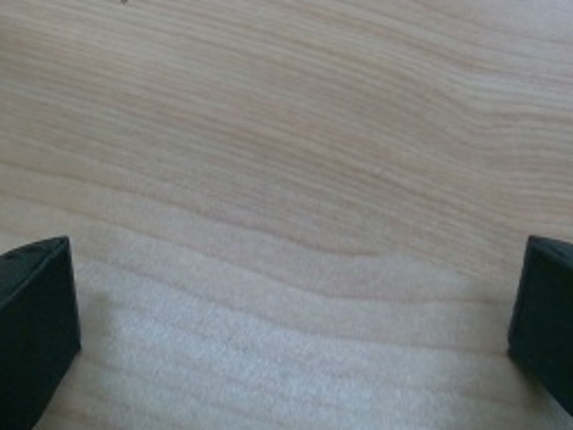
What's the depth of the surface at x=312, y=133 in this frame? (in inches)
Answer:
4.9 in
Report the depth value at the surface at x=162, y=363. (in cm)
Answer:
9.5 cm
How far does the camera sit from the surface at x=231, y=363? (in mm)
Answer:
96 mm
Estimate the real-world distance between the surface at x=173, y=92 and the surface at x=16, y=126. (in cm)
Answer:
4.1 cm
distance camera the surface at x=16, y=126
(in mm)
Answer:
120 mm
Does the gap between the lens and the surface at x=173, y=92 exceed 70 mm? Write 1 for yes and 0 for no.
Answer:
1
